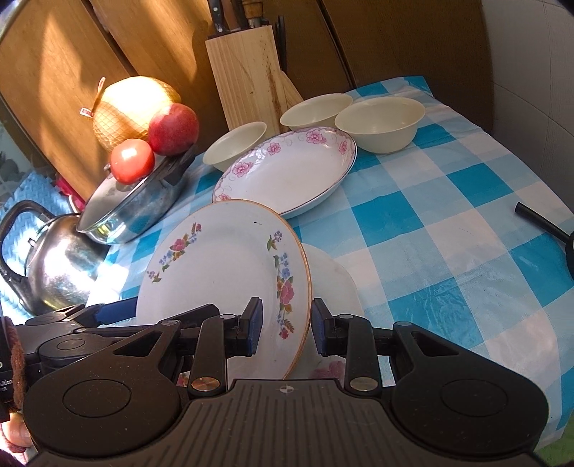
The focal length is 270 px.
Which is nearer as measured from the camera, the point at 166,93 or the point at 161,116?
the point at 161,116

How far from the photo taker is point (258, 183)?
346mm

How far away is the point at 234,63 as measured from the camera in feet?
1.166

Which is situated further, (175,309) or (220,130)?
(220,130)

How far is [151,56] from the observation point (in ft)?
1.223

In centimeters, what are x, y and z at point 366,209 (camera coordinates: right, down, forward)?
(7.8, -3.3, 25.3)

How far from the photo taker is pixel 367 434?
0.131 ft

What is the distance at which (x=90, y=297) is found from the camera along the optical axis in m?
0.367

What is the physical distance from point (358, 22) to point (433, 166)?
34.3cm

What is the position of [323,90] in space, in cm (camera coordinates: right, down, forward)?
(7.4, -30.4, 47.1)

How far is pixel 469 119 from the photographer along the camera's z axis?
499 mm

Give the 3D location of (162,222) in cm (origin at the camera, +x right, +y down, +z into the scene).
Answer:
(-20.6, -3.5, 41.3)

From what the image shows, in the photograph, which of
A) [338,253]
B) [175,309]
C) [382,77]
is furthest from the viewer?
[382,77]

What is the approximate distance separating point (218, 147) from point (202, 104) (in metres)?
0.128

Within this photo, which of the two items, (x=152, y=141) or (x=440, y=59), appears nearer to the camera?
(x=152, y=141)

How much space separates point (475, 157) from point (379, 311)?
212 millimetres

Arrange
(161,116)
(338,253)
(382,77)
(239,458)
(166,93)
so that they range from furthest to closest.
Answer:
(382,77) → (166,93) → (161,116) → (338,253) → (239,458)

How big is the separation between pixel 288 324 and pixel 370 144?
9.15 inches

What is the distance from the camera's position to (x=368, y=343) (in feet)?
0.247

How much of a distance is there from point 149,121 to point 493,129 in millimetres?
798

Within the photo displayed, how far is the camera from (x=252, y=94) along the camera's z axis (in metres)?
0.398

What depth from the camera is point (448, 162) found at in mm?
247

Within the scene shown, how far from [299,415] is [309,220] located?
23.6 centimetres
